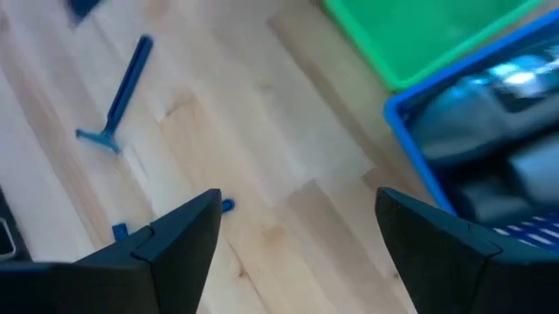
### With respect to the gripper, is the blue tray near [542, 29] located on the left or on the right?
right

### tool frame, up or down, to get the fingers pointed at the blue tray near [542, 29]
up

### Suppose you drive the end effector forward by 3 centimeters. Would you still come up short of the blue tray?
yes

